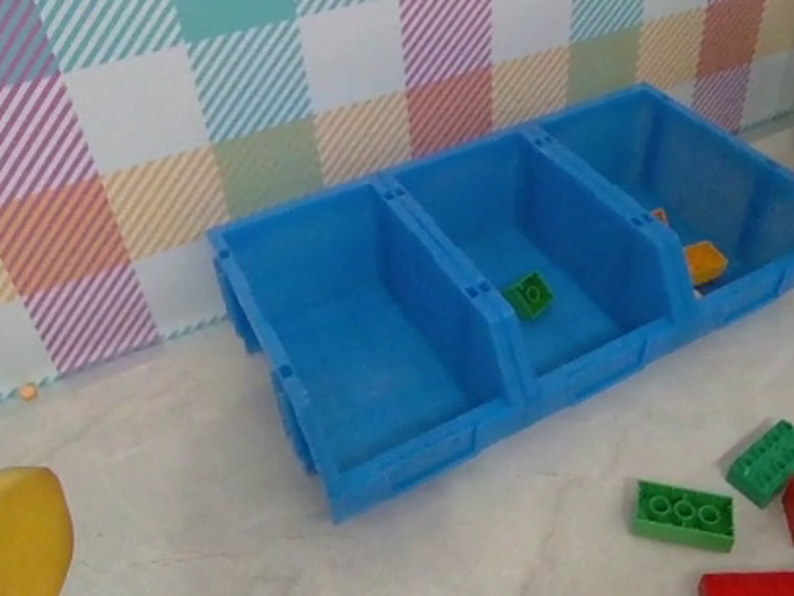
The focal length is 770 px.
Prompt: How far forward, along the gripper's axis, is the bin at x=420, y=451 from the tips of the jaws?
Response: 32.8 centimeters.

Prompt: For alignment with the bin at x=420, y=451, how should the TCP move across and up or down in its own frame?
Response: Left 1.7 centimeters, down 29.5 centimeters.

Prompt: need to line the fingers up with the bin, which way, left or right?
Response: Left.

